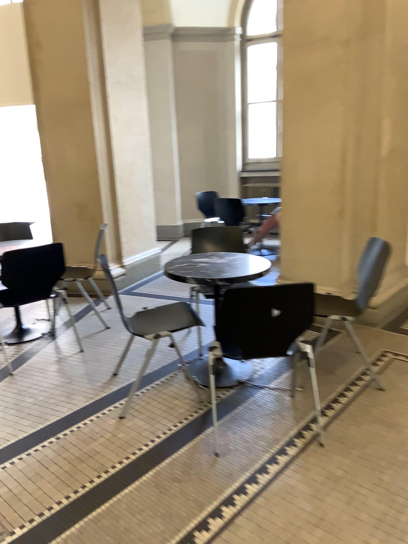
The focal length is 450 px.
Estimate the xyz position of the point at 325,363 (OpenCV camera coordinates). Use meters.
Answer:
(0.79, 0.61, 2.95)

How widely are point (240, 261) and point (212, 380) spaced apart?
2.55 feet

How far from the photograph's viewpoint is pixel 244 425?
2.33 metres

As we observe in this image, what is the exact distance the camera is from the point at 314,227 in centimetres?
355

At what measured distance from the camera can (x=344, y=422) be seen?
231 cm

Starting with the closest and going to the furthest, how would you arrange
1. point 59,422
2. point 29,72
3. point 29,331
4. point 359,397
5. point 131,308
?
point 59,422 → point 359,397 → point 29,331 → point 131,308 → point 29,72

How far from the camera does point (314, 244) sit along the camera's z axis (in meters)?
3.59

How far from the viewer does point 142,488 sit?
6.27 feet

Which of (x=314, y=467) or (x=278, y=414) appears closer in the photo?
(x=314, y=467)

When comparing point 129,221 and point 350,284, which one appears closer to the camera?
point 350,284

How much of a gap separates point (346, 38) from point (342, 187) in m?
1.02

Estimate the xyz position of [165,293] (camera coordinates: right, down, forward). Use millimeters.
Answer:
(-400, 234, 4625)

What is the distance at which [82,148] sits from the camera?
174 inches

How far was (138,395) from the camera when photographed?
2.60m

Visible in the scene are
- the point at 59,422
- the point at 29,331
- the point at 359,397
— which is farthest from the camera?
the point at 29,331

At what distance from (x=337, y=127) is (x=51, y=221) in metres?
3.04

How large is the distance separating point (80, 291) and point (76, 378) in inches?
71.8

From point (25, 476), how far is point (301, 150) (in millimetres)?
2815

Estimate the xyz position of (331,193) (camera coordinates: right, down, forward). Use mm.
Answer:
(950, -578, 3391)

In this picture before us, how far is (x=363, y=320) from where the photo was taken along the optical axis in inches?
139

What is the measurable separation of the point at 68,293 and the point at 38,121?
1.74 metres

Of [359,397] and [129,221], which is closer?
[359,397]

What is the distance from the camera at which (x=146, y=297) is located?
4.47 metres
